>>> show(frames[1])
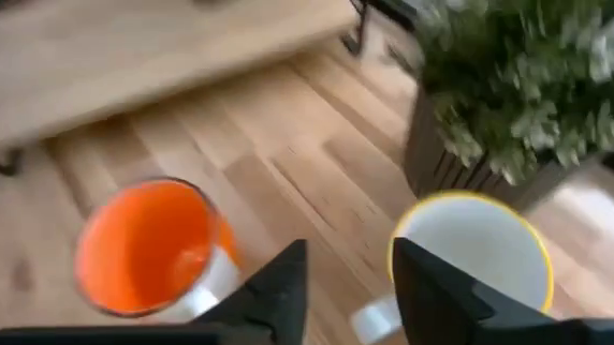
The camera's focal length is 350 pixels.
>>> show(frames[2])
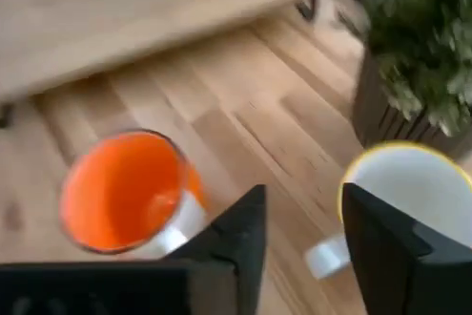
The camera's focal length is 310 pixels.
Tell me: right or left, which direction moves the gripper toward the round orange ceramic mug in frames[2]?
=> Left
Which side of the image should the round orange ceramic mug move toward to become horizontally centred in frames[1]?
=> Right
